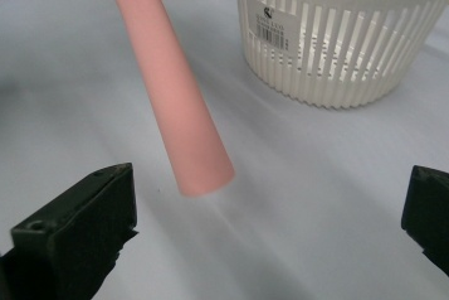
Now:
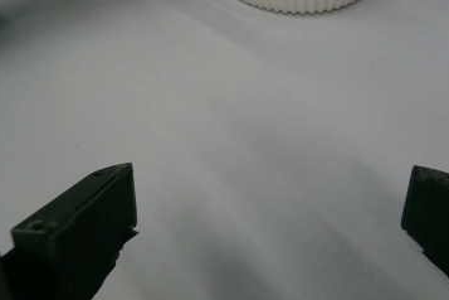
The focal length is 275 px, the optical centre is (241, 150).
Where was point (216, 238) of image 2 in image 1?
out of view
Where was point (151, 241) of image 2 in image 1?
out of view
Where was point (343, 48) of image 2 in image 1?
[367, 157]
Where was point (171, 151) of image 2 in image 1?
[194, 270]
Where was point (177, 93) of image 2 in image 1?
[201, 196]
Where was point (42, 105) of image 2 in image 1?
hidden
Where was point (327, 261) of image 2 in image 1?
out of view
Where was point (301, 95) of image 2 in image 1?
[324, 213]
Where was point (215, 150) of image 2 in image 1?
[238, 274]
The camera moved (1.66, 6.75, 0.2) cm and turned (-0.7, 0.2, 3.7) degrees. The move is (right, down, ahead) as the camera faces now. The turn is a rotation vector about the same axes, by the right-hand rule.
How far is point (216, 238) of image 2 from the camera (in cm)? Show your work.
Match in image 1: out of view, so can't triangulate
Depth ≈ 12.4 cm
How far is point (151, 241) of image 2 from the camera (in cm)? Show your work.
Match in image 1: out of view, so can't triangulate
Depth ≈ 12.7 cm
